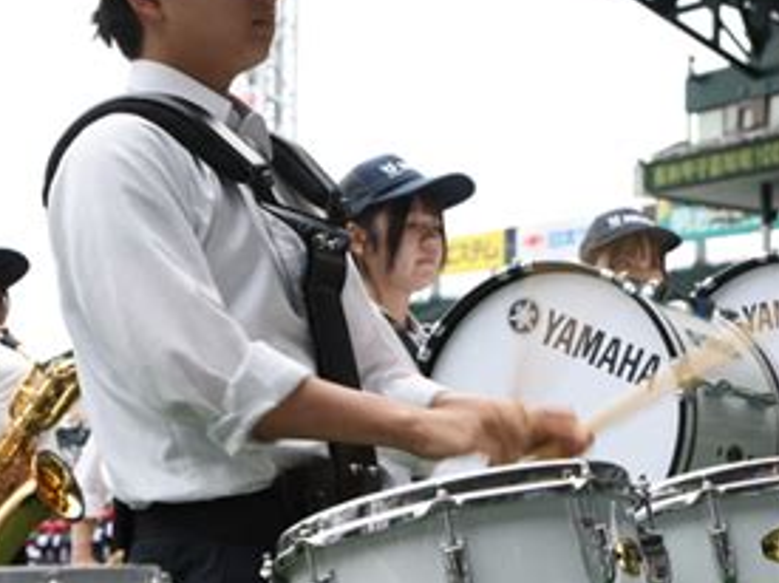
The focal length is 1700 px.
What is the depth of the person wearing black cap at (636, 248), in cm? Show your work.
Edge pixels: (581, 239), (666, 275)
Physical size: about 28.9 cm
Apparent size = sqrt((666 - 581)^2 + (275 - 239)^2) = 92 px
Distance = focal length * physical size / apparent size = 1700 * 28.9 / 92 = 534.0 cm
